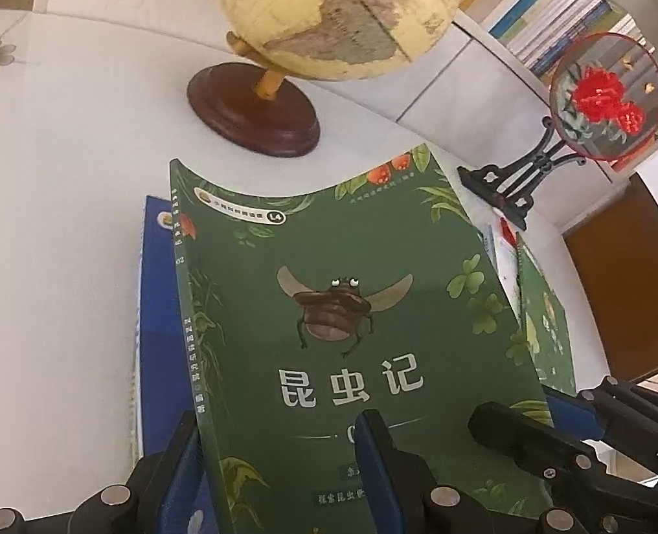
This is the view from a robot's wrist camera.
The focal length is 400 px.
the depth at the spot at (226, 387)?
5.1 inches
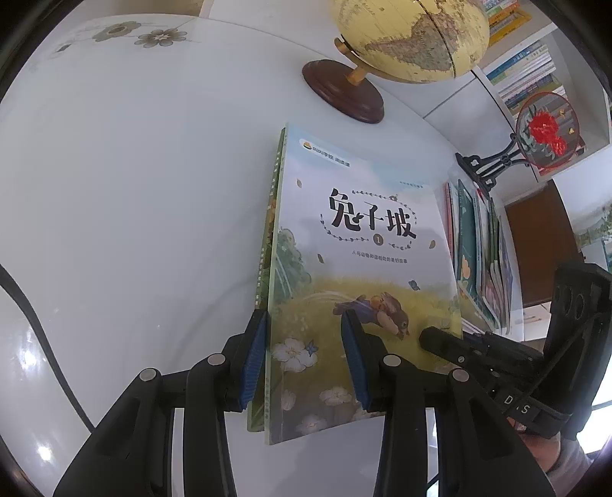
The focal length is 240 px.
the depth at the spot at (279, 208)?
6.0 inches
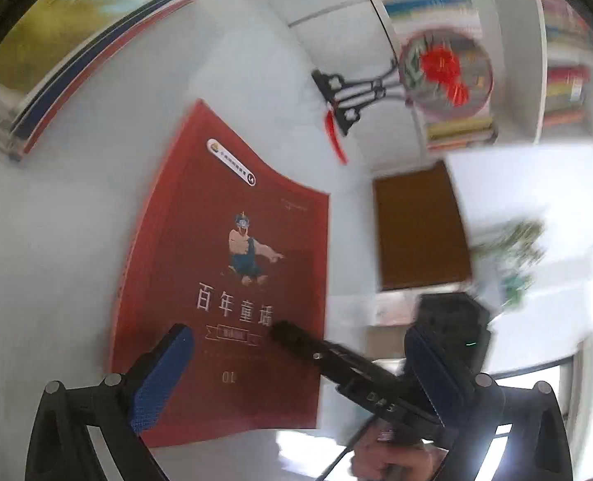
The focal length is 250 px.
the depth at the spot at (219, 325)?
6.1 inches
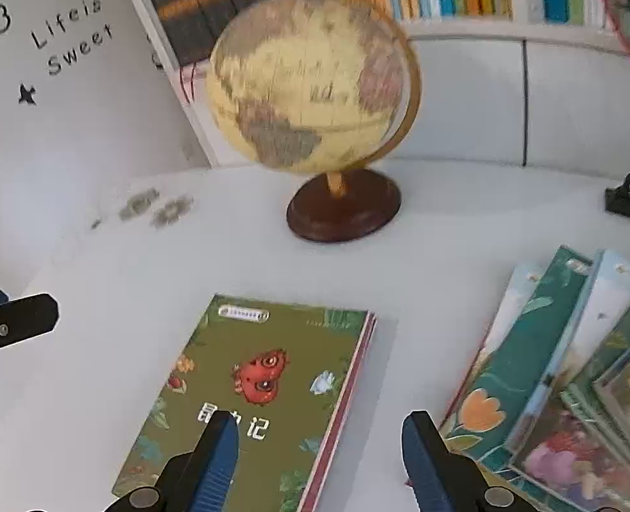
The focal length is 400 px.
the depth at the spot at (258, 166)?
24.4 inches
